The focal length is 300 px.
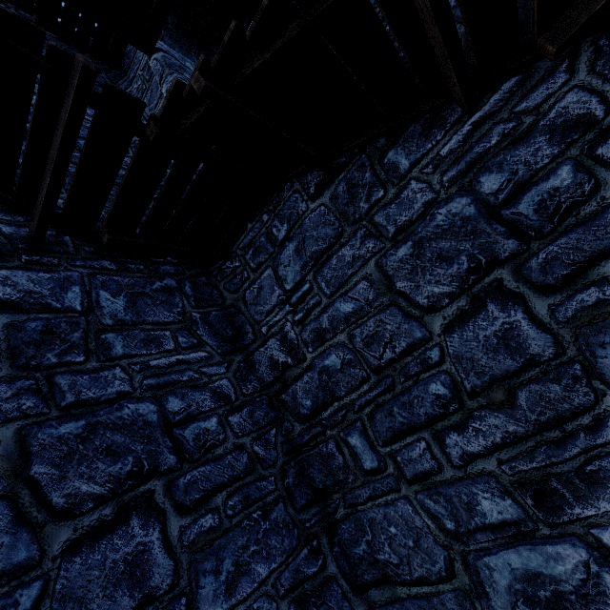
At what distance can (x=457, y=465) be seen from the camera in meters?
2.84

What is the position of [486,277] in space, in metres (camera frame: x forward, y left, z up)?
(2.69, -1.60, 0.24)

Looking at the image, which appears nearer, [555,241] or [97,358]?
[555,241]

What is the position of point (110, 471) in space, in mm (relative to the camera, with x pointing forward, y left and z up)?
(2637, 1685, -1438)

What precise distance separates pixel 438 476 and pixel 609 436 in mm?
1365

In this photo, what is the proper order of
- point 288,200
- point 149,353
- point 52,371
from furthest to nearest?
1. point 288,200
2. point 149,353
3. point 52,371

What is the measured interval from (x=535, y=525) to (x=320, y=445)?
2.12 meters

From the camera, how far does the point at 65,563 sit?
2150mm

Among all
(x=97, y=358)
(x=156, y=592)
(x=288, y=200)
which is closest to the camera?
(x=156, y=592)

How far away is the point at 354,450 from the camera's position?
3498 mm

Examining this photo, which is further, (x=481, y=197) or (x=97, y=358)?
(x=97, y=358)

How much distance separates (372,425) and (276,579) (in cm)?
172

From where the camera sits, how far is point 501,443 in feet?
8.64

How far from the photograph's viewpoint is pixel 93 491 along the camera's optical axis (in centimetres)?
249

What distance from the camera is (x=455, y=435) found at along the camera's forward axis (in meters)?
2.86

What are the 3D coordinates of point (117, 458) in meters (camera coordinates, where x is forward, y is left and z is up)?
(2.73, 1.67, -1.38)

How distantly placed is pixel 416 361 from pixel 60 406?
130 inches

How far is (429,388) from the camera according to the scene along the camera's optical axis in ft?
9.81

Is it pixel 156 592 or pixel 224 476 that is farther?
pixel 224 476

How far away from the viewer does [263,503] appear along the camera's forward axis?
3334 millimetres

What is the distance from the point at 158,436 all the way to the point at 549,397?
139 inches

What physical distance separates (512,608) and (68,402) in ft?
14.0

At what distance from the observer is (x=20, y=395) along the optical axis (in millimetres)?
2561
